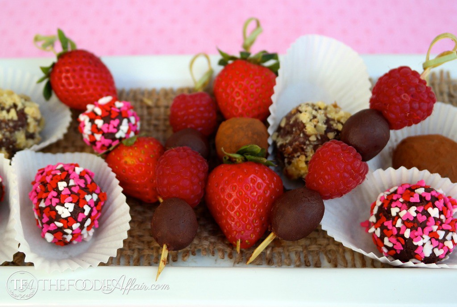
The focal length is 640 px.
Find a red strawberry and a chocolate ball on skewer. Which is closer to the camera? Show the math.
Red strawberry: pixel (246, 80), depth ≈ 29.3 cm
Chocolate ball on skewer: pixel (172, 227), depth ≈ 24.7 cm
Depths: 24.7 < 29.3
Answer: chocolate ball on skewer
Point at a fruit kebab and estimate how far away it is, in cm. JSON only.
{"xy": [243, 195], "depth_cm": 25.6}
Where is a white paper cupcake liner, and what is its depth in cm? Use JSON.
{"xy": [318, 82], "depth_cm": 31.3}
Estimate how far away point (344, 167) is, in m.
0.25
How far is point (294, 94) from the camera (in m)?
0.31
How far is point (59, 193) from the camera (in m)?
0.26
